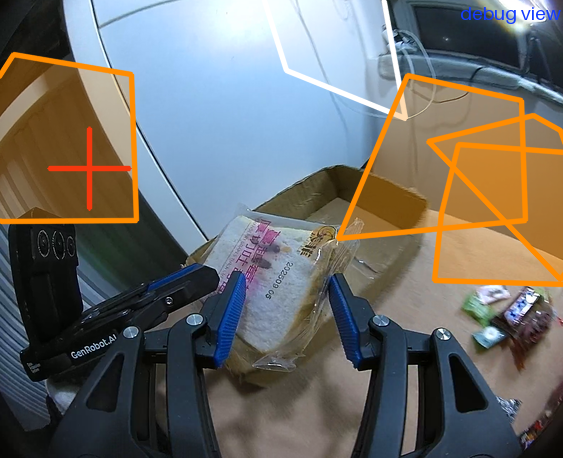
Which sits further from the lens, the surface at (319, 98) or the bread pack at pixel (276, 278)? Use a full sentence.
In terms of distance to the camera, between the bread pack at pixel (276, 278) and the surface at (319, 98) the larger belongs to the surface at (319, 98).

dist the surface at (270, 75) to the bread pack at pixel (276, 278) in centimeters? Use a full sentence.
In the real scene, the surface at (270, 75) and the bread pack at pixel (276, 278) are separated by 34.6 centimeters, point to point.

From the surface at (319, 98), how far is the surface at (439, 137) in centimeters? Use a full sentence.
The estimated distance from the surface at (439, 137) to the surface at (319, 98) is 39.0 centimeters.

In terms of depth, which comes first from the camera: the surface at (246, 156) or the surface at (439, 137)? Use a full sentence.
Of the surface at (246, 156) and the surface at (439, 137), the one in front from the camera's view is the surface at (246, 156).

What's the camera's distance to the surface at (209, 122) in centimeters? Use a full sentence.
The distance from the camera to the surface at (209, 122) is 27.3 centimeters.

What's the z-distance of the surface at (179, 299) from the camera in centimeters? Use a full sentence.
By my estimate, the surface at (179, 299) is 12.0 centimeters from the camera.

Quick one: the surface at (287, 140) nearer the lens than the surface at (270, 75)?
no

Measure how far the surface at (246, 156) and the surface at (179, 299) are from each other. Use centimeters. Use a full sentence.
A straight line from the surface at (246, 156) to the surface at (179, 299) would be 27.1 centimeters long.

